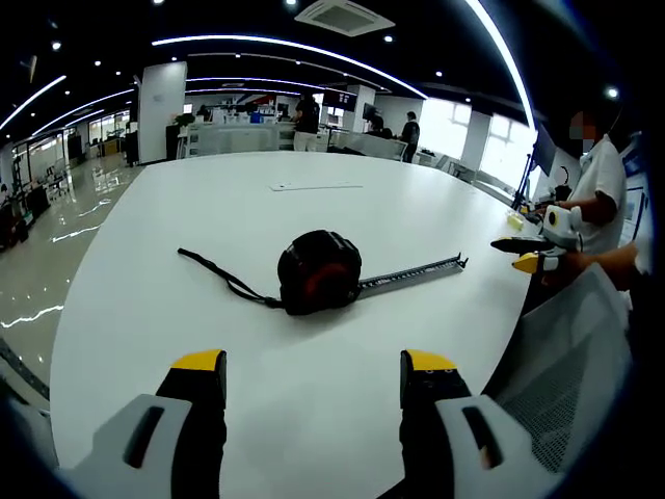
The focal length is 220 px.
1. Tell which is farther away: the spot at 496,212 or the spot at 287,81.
The spot at 287,81.
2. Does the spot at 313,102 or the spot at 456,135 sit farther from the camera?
The spot at 456,135.
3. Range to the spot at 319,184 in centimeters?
Approximately 62.9 cm.
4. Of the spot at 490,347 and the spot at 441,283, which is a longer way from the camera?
The spot at 441,283.
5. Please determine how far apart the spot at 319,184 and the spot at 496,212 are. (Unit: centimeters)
Approximately 97.2 cm.
